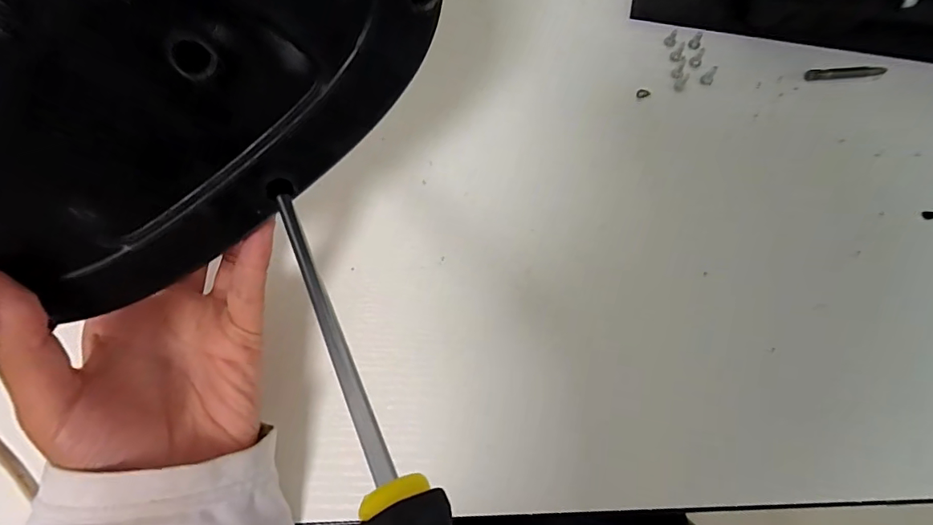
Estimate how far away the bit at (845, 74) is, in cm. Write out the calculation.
Endpoints: (803, 75), (886, 71)
Real size ≈ 5.2 cm
Apparent size = √((886 − 803)² + (75 − 71)²) = 83 px
Focal length ≈ 460 px
Distance = focal length × real size / apparent size = 460 × 5.2 / 83 = 28.8 cm
